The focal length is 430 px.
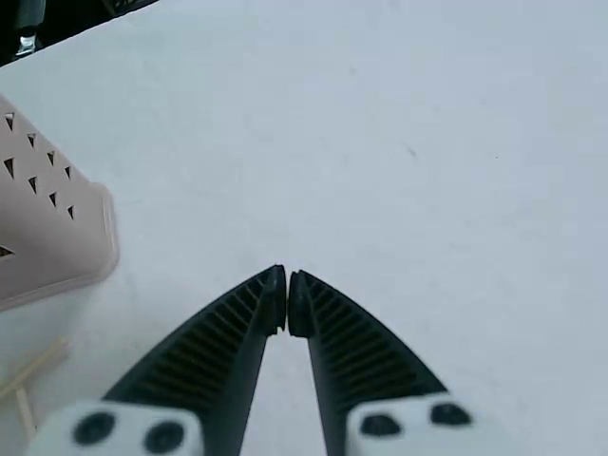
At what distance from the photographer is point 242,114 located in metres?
0.319

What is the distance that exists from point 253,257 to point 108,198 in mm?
109

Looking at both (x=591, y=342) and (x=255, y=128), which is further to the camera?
(x=255, y=128)

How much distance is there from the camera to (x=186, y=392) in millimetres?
85

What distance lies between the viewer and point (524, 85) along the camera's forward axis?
303 mm

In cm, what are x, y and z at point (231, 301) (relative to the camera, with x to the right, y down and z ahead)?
(-1.8, 2.2, 11.7)

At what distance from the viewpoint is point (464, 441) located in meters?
0.071

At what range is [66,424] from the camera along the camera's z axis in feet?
0.240

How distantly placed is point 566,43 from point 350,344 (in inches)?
12.66

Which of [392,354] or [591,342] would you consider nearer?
[392,354]

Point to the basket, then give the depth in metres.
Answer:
(47, 218), 0.210 metres

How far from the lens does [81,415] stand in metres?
0.075

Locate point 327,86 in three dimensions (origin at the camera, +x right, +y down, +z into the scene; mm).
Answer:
(21, -100, 321)

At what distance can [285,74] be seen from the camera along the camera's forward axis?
32.9 cm

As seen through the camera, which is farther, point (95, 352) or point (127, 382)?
point (95, 352)

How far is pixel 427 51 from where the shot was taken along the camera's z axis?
1.063 feet

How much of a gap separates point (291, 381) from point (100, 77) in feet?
0.915

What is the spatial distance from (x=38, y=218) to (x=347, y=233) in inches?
6.63
